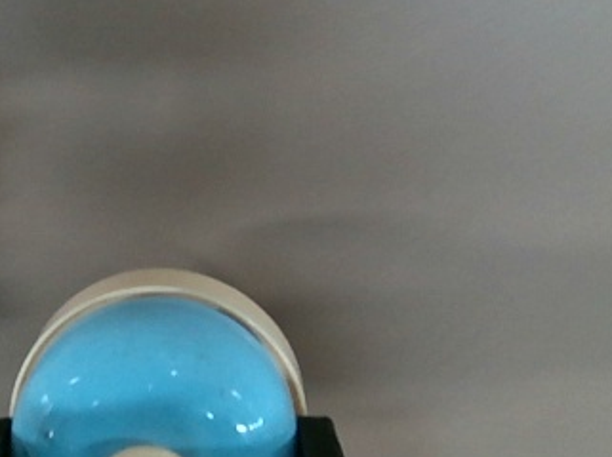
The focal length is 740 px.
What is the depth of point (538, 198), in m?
0.188
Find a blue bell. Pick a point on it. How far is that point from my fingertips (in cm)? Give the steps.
Where the fingertips would meet: pixel (153, 450), depth ≈ 16.4 cm
Blue bell: pixel (153, 456), depth ≈ 12.7 cm
Ahead = object depth - fingertip depth = 12.7 - 16.4 = -3.7 cm
Right of the fingertips ≈ 0.2 cm
Down from the fingertips ≈ -1.2 cm
Distance = sqrt(ahead^2 + right^2 + down^2) = sqrt((-3.7)^2 + 0.2^2 + (-1.2)^2) = 3.9 cm
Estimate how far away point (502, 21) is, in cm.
17.6
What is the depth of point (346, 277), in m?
0.199
